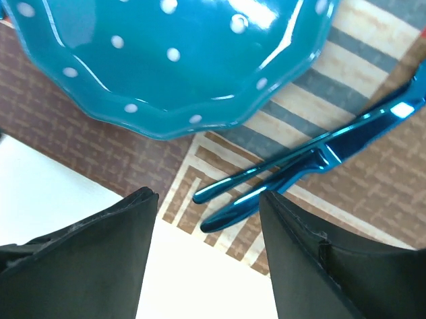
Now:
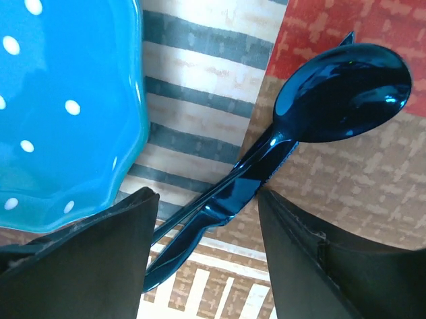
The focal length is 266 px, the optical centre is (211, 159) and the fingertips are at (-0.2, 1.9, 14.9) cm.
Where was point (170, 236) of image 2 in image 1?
[261, 177]
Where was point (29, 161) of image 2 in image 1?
[170, 69]
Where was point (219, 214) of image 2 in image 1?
[319, 162]
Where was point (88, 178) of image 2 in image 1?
[219, 98]
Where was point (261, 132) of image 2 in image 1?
[394, 89]
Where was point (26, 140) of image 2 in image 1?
[175, 49]
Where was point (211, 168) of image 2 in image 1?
[333, 114]
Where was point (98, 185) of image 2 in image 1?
[231, 106]
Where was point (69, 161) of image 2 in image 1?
[208, 78]
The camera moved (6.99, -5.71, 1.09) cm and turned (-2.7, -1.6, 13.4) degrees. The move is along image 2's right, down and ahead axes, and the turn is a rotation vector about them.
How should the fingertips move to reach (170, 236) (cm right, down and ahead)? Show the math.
Same point in image 1: (261, 177)
Lens distortion: small
Without the rotation = (261, 177) rotated by (2.7, 1.6, -13.4) degrees = (270, 152)
Shift in x = 270 - 170 = 100 px
Pixels from centre = 270 - 211 = 59 px
Depth = (focal length · move right - pixels from centre · move ahead) / shift = (266 · 6.99 - 59 · 1.09) / 100 = (1859.34 - 64.31) / 100 = 1795.03 / 100 = 18.0 cm
Right of the camera = (x - centre x) · depth / focal length = (170 - 211) · 18.0 / 266 = -2.8 cm
Down from the camera = (y - centre y) · depth / focal length = (236 - 159) · 18.0 / 266 = 5.2 cm
From the fingertips = (right, down, depth) - fingertips = (-2.8, 5.2, 18.0) - (-0.2, 1.9, 14.9) = (-2.6, 3.3, 3.1) cm
Would the fingertips close on that exact spot? no
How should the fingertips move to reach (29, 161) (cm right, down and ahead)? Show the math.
Same point in image 1: (170, 69)
Lens distortion: small
Without the rotation = (170, 69) rotated by (2.7, 1.6, -13.4) degrees = (156, 67)
Shift in x = 156 - 29 = 127 px
Pixels from centre = 156 - 211 = -55 px
Depth = (focal length · move right - pixels from centre · move ahead) / shift = (266 · 6.99 - (-55) · 1.09) / 127 = (1859.34 - (-59.95)) / 127 = 1919.29 / 127 = 15.1 cm
Right of the camera ≈ -10.5 cm
Down from the camera ≈ 0.1 cm
From the fingertips = (right, down, depth) - fingertips = (-10.5, 0.1, 15.1) - (-0.2, 1.9, 14.9) = (-10.3, -1.8, 0.2) cm
Would the fingertips close on that exact spot? no
